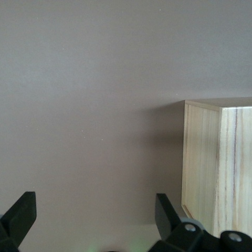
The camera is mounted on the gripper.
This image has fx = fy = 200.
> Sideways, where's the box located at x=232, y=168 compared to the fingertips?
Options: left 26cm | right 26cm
right 26cm
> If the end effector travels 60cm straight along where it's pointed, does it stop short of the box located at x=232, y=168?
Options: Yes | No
No
